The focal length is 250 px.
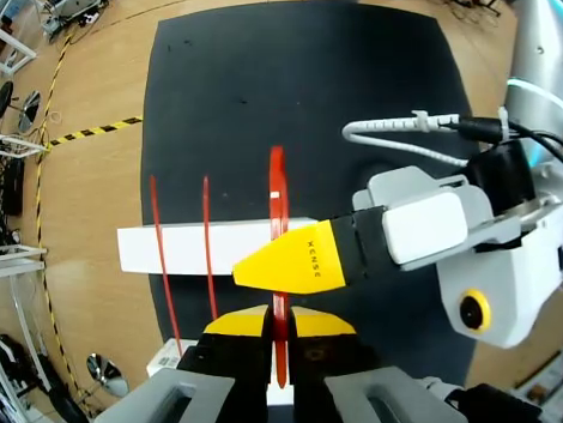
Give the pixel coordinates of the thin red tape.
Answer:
(278, 189)

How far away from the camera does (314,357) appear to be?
0.217 feet

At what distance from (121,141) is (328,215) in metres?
1.302

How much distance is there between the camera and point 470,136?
0.113 m

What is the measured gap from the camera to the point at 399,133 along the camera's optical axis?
0.410 m

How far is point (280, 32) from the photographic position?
411 millimetres

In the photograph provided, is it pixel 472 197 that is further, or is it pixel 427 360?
pixel 427 360

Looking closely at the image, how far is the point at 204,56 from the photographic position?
410 millimetres

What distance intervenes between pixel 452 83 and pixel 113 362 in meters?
2.147

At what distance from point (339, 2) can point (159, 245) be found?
1.943 feet

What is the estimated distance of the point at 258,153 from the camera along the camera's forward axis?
412 mm

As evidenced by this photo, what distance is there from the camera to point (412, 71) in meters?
0.410

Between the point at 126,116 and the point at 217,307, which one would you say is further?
the point at 126,116

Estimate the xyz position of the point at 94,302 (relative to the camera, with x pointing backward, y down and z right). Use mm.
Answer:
(-1198, 588, -1172)

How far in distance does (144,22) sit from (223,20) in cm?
142.0

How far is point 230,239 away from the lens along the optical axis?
0.997 feet

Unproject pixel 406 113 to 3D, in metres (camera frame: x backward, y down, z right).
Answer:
(-0.411, -0.183, 0.236)

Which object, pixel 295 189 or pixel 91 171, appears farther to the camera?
pixel 91 171

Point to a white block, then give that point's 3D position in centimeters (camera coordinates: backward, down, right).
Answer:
(193,248), at (-30.4, 4.7, -11.0)
